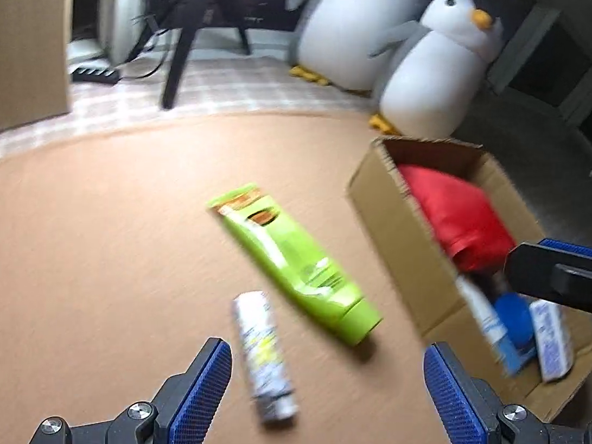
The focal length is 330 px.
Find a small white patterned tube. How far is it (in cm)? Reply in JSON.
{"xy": [264, 356], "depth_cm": 18.8}
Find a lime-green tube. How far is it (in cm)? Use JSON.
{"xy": [296, 264], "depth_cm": 22.8}
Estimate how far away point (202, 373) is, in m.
0.090
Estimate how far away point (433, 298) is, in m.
0.223
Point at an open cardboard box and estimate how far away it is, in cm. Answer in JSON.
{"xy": [380, 204], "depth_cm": 25.9}
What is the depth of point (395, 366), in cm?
22.5
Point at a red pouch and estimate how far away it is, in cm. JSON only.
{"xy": [462, 215], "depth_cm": 25.7}
